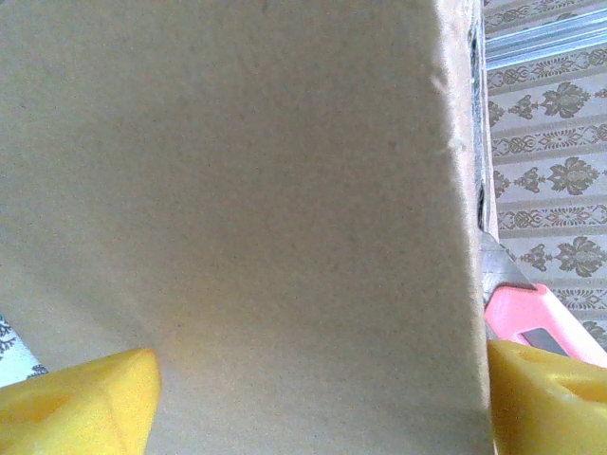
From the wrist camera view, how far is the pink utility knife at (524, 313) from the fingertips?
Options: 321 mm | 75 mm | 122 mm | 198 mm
75 mm

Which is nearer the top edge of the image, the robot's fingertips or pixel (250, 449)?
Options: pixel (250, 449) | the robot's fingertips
the robot's fingertips

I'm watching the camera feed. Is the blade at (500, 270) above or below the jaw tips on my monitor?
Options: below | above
above

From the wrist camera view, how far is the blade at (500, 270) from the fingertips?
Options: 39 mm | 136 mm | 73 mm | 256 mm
73 mm

